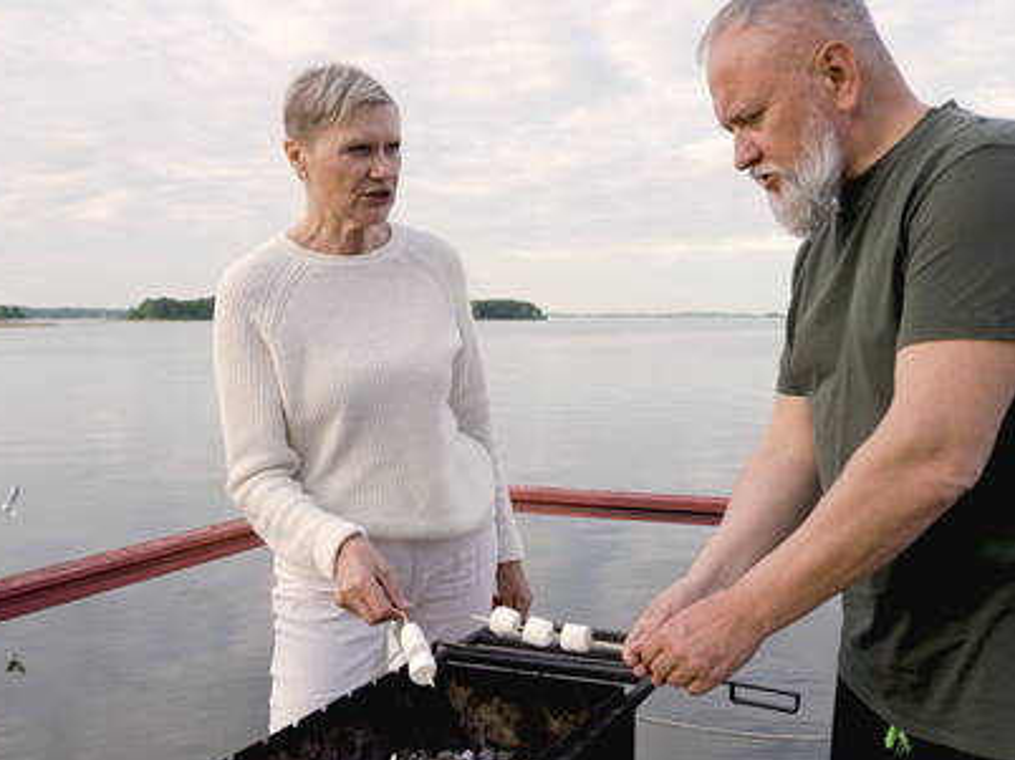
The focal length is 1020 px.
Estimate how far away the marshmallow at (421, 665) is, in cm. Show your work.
Edge pixels: (429, 645), (429, 686)
Real size ≈ 7.1 cm
Apparent size = 686 - 645 = 41 px
Depth = focal length · real size / apparent size = 1020 · 7.1 / 41 = 176.6 cm
